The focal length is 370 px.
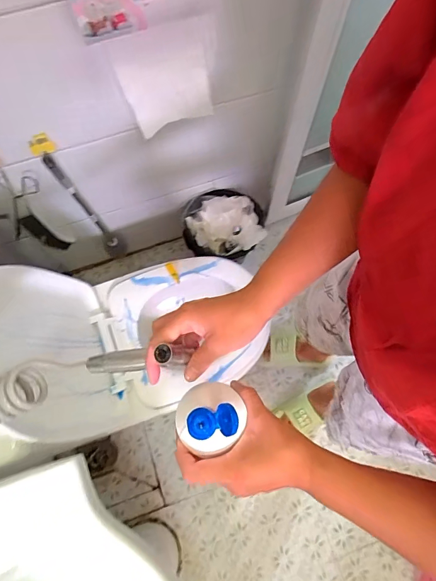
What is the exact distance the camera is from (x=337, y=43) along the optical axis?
2.541ft

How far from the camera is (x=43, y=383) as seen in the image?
0.46 m

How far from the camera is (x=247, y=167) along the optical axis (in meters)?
1.21

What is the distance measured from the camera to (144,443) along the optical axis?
1.26m

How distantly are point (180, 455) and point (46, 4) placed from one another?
72.2 cm

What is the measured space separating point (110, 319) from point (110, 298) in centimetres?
6.2

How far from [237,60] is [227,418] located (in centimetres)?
77.1

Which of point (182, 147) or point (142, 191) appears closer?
point (182, 147)

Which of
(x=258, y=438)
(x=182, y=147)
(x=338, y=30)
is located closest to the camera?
(x=258, y=438)

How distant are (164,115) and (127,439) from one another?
101.9cm

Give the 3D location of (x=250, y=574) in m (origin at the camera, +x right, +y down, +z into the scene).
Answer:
(0.102, 0.889, 1.146)

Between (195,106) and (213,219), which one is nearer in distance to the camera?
(195,106)

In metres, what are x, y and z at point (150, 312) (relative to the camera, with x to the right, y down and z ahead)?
(-0.205, 0.068, 1.119)

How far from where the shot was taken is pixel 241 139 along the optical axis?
1.09 metres

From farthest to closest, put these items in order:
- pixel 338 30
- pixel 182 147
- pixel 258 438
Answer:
1. pixel 182 147
2. pixel 338 30
3. pixel 258 438

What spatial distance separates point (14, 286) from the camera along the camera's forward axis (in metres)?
0.70

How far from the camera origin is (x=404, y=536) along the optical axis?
302mm

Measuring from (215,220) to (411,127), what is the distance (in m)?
0.99

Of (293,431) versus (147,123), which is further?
(147,123)

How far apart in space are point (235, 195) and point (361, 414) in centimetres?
90.7

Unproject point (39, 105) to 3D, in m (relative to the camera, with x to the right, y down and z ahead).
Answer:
(-0.381, -0.394, 0.780)

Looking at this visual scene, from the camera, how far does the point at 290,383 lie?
130.3cm

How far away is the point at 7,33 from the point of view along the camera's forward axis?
633mm
